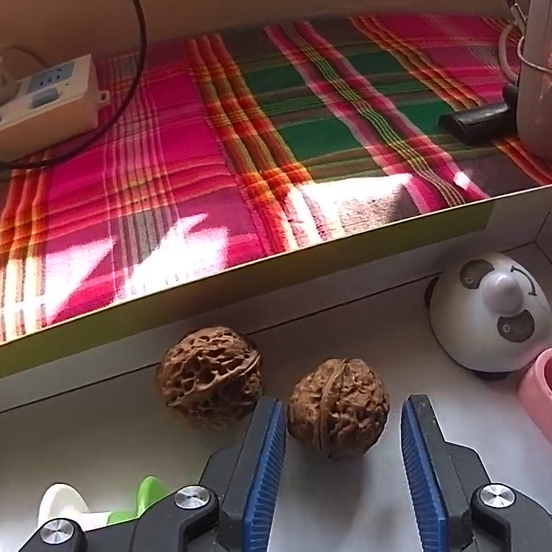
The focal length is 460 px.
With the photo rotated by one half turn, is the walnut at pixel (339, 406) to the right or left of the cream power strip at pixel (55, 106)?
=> Left
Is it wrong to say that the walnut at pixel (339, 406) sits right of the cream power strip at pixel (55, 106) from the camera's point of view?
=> No
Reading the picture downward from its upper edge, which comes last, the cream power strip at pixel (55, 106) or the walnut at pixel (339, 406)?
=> The walnut
